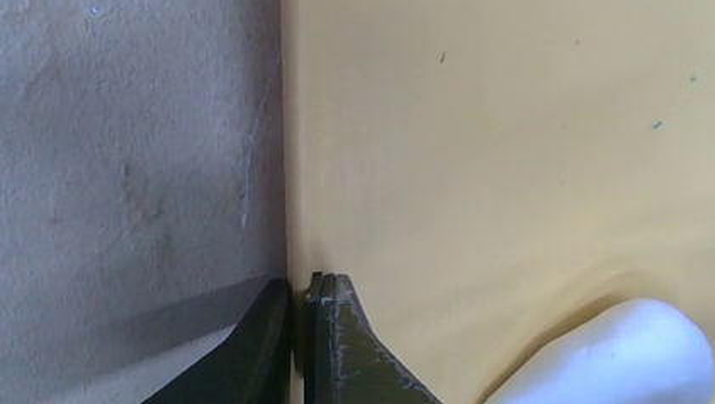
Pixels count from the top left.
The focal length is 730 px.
How far does point (688, 92) lie from the point of view of this shot?
Options: 108 mm | 180 mm
180 mm

Please report the distance between the lens and point (556, 359).
Options: 272 mm | 398 mm | 186 mm | 583 mm
186 mm

Find the depth of point (145, 129).
Options: 1086 mm | 263 mm | 129 mm | 534 mm
129 mm

Depth estimate for point (430, 282), please.
Options: 312 mm | 167 mm
167 mm

I want the one farther from the camera, point (349, 214) or point (250, 372).
Options: point (250, 372) | point (349, 214)
point (349, 214)

Depth reading at point (523, 394)?
Options: 185 mm | 274 mm
185 mm

Can you measure point (688, 92) to point (556, 359)?
Options: 74 mm | 139 mm | 40 mm
74 mm

